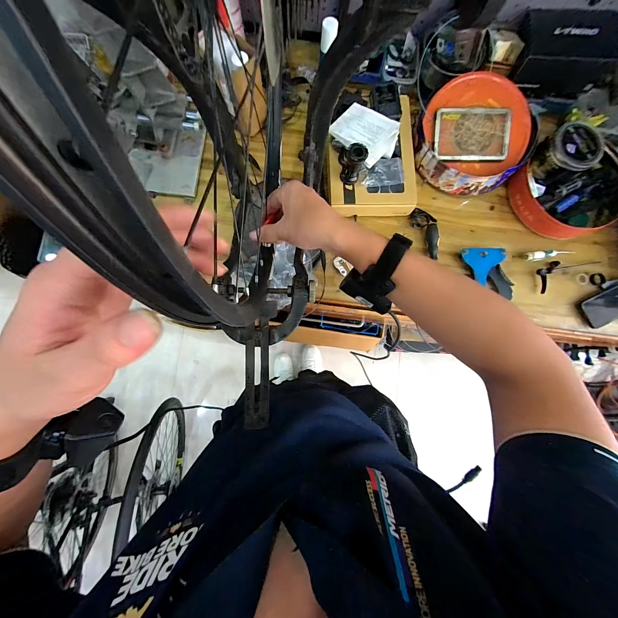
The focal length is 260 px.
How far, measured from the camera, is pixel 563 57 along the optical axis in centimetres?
65.6

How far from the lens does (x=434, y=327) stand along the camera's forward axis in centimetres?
28.3

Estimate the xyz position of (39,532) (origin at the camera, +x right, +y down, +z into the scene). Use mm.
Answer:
(-935, 775, 905)

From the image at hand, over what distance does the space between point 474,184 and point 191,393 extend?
1550 mm

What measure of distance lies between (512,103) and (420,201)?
11.44 inches

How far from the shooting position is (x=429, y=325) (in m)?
0.287

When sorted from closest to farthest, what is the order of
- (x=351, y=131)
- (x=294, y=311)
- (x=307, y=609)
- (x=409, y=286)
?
(x=307, y=609) < (x=409, y=286) < (x=294, y=311) < (x=351, y=131)

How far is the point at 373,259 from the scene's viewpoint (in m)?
0.275

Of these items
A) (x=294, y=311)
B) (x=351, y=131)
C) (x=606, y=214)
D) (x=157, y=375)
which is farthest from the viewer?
(x=157, y=375)

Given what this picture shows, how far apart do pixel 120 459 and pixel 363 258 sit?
1.730 meters

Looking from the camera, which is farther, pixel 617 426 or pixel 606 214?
pixel 617 426

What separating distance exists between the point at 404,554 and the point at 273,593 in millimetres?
89

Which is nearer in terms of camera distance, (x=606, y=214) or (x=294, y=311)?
(x=294, y=311)

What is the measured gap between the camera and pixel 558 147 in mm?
662

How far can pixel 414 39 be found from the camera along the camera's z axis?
28.15 inches

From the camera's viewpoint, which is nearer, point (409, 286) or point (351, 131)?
point (409, 286)

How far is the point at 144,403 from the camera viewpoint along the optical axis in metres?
1.378

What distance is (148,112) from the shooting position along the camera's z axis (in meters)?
0.600

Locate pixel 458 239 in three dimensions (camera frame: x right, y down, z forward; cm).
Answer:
(41.6, -19.2, 72.8)

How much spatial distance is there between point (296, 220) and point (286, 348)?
120.6cm

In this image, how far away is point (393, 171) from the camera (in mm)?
667

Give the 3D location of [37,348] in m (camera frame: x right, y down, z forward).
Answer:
(-0.126, 0.019, 0.121)

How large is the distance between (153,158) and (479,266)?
93.3cm
